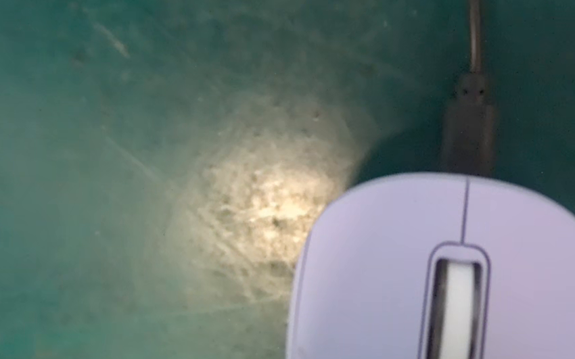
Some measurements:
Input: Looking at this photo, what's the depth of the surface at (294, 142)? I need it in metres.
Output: 0.100 metres
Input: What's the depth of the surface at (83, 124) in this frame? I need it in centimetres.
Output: 11.4 centimetres
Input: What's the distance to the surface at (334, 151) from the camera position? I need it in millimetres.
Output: 98 millimetres
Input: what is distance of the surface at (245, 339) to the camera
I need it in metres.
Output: 0.119 metres
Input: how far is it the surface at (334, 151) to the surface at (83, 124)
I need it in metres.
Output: 0.053 metres
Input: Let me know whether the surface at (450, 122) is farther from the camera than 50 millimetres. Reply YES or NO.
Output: YES
